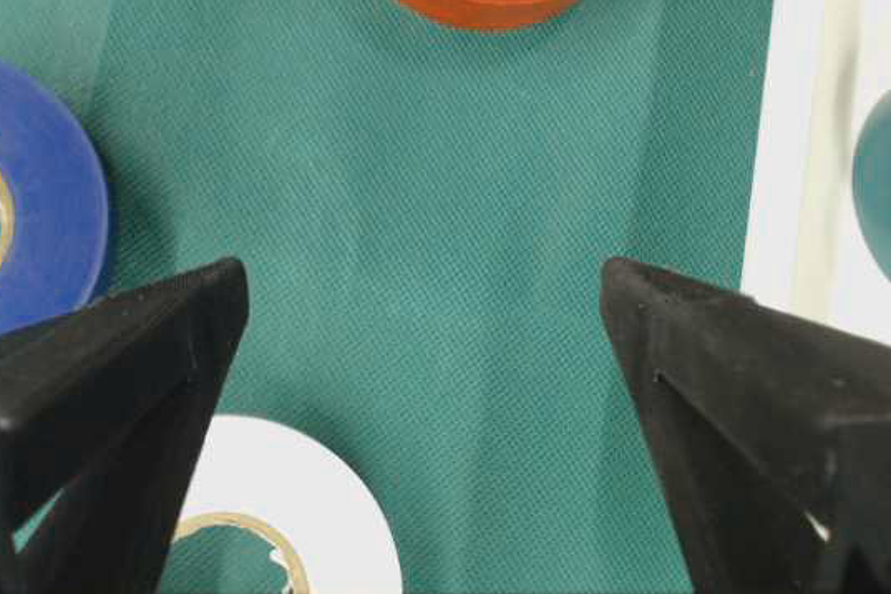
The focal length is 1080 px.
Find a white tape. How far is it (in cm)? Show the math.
Pixel: (266, 480)
Edges: (280, 561), (332, 453)
Span in the image = √((332 − 280)² + (561 − 453)²) = 120 px
Physical span ≈ 2.5 cm
Depth = focal length × physical span ÷ span in the image = 1080 × 2.5 ÷ 120 = 22.5 cm
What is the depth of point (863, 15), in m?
0.28
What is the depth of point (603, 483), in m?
0.25
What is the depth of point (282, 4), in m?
0.26
